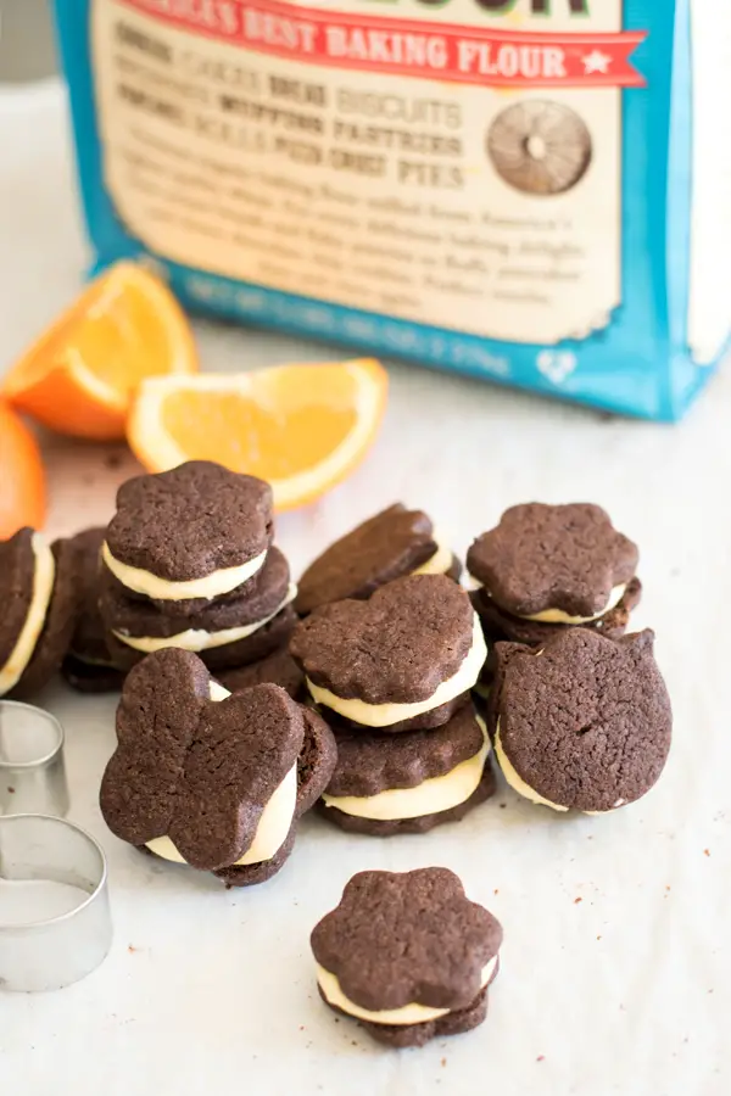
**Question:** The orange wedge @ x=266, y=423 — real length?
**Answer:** In real life, the orange wedge @ x=266, y=423 is about 7.1 cm long.

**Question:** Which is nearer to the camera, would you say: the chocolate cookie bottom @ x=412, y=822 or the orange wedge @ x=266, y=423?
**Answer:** Between the chocolate cookie bottom @ x=412, y=822 and the orange wedge @ x=266, y=423, the one that comes first in depth is the chocolate cookie bottom.

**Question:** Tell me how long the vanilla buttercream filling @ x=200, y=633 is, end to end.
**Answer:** Tip to tip, the vanilla buttercream filling @ x=200, y=633 measures about 4.1 cm.

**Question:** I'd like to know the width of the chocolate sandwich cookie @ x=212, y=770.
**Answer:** The real-world width of the chocolate sandwich cookie @ x=212, y=770 is close to 4.7 cm.

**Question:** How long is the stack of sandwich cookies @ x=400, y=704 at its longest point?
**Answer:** At full length, the stack of sandwich cookies @ x=400, y=704 measures close to 5.6 cm.

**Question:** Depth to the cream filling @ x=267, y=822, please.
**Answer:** The cream filling @ x=267, y=822 is at a depth of 47.0 cm.

